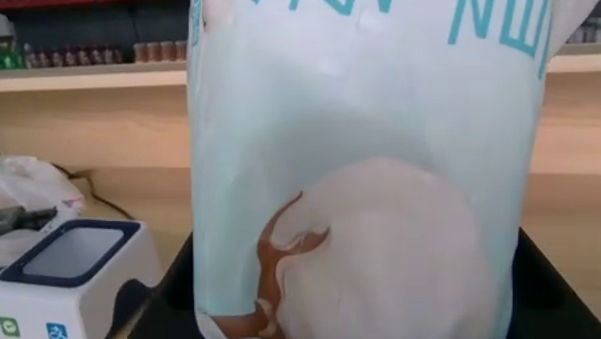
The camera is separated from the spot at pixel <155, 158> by 77.2 centimetres.
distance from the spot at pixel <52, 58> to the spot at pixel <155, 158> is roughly 216.4 centimetres
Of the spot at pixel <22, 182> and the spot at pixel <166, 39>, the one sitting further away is the spot at pixel <166, 39>.
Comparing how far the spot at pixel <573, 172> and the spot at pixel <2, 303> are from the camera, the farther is the spot at pixel <573, 172>.
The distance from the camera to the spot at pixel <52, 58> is 252.2 centimetres.
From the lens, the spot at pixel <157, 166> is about 77.1 centimetres away.
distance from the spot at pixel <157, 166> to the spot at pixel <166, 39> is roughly 188.9 centimetres
